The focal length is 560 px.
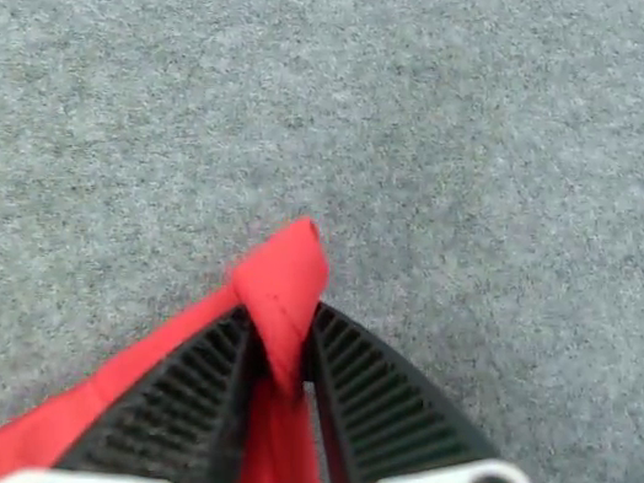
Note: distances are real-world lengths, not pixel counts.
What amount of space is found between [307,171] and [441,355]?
0.090 metres

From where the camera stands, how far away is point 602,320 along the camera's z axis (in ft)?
0.736

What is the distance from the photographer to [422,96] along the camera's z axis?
24.6 centimetres

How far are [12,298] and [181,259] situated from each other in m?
0.060

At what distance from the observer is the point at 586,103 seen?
0.254 m

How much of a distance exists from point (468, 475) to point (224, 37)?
0.216m

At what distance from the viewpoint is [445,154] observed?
0.239 m

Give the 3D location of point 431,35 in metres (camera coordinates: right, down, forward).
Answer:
(0.051, -0.095, 0.257)

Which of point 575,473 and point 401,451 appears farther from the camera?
point 575,473

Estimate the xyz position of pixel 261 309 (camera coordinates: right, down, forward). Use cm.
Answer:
(-1.4, 1.6, 13.0)

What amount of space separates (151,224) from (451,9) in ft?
0.556

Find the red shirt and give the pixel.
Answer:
(286, 273)

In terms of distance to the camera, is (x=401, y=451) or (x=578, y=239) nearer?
(x=401, y=451)

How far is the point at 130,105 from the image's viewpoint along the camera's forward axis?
23.0 centimetres

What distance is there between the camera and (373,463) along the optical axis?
0.088m

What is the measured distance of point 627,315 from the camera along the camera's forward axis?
226 mm

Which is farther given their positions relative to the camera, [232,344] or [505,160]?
[505,160]

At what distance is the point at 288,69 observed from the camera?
0.799ft
